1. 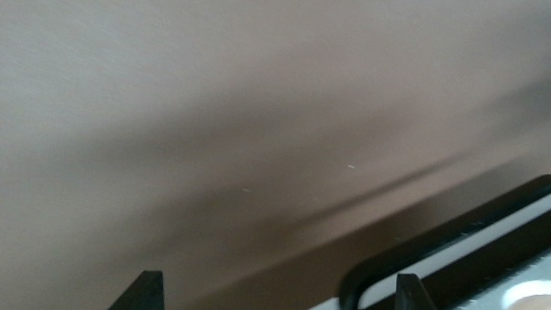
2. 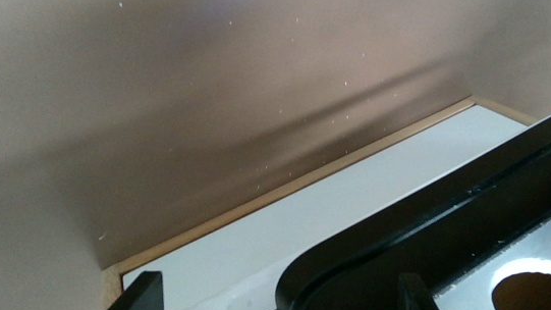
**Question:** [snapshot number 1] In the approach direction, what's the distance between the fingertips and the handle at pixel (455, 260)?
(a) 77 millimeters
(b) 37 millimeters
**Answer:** (a)

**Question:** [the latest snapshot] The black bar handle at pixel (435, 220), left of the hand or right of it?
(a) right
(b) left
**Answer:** (a)

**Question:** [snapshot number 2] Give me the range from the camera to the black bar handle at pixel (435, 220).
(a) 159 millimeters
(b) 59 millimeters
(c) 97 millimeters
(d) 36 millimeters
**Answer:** (a)

